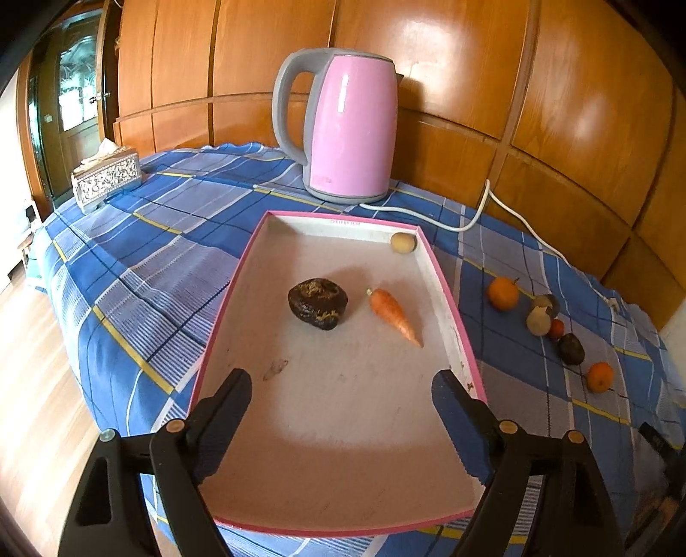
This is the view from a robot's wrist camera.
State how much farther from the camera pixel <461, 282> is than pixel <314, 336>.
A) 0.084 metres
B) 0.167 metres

A

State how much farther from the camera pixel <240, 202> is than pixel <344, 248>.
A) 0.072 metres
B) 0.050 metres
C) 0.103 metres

A

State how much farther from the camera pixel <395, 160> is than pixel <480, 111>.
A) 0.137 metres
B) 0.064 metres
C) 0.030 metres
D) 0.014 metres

A

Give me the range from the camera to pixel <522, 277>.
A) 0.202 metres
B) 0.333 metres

B

